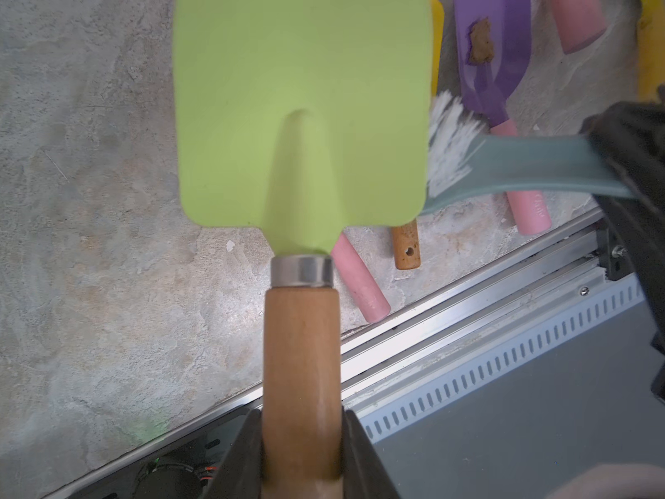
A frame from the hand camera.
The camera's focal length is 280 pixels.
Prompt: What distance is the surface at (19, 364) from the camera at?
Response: Roughly 20.4 cm.

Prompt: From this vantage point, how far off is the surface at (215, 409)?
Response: It's about 25.9 cm away.

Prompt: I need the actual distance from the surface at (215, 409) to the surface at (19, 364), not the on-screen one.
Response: Around 16.7 cm, point to point.

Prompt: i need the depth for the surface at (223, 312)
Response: Roughly 24.3 cm.

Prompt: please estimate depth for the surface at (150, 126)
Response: About 19.9 cm from the camera.

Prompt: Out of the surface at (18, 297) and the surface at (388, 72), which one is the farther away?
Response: The surface at (18, 297) is further.

